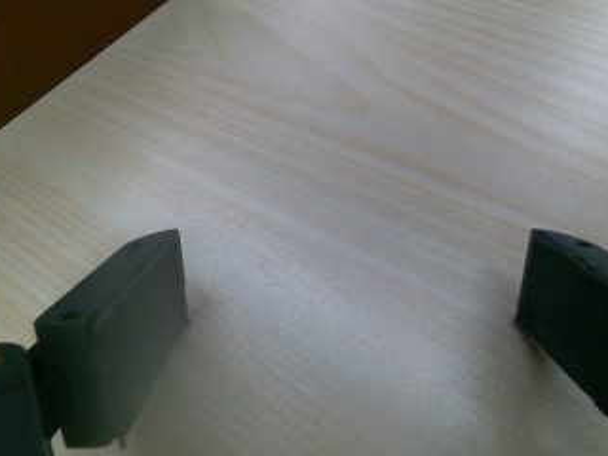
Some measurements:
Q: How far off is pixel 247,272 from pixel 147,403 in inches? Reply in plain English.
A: The vector from pixel 147,403 to pixel 247,272 has a length of 1.5 in.
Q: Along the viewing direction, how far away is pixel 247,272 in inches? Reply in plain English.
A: Along the camera's viewing axis, pixel 247,272 is 4.4 in out.
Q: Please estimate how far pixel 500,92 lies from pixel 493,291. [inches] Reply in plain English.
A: The Euclidean distance from pixel 500,92 to pixel 493,291 measures 2.8 in.
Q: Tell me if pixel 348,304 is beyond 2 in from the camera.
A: Yes.
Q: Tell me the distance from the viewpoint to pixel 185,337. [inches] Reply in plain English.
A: From the viewpoint of this photo, pixel 185,337 is 4.1 in away.
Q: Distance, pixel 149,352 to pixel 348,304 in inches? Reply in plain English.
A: The segment joining pixel 149,352 and pixel 348,304 has a length of 2.0 in.
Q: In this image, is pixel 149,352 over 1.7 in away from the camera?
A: Yes.
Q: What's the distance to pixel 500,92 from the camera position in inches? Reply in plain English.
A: Pixel 500,92 has a depth from the camera of 5.4 in.
